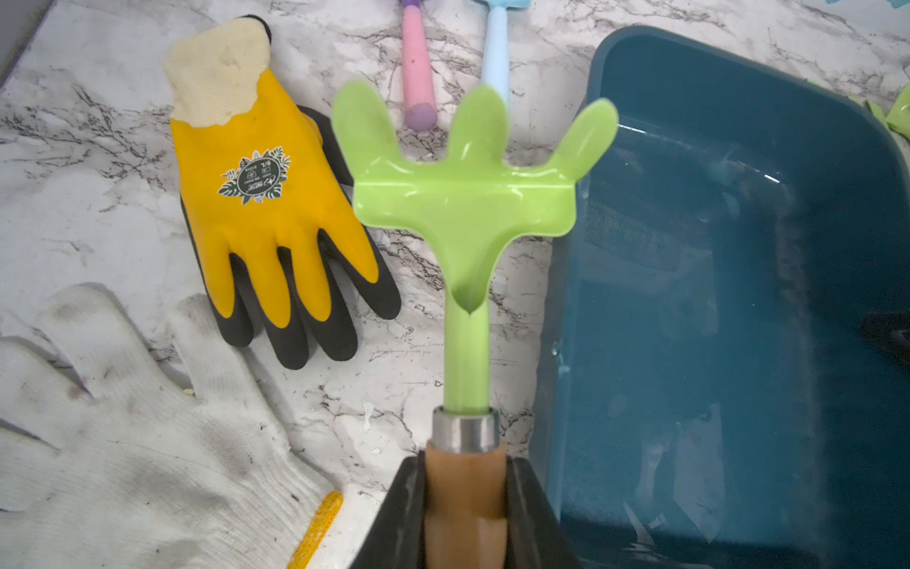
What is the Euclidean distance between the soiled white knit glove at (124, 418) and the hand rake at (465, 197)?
22 cm

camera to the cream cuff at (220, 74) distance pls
21 cm

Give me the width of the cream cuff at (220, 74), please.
6 cm

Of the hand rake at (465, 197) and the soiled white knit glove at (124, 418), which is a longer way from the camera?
the soiled white knit glove

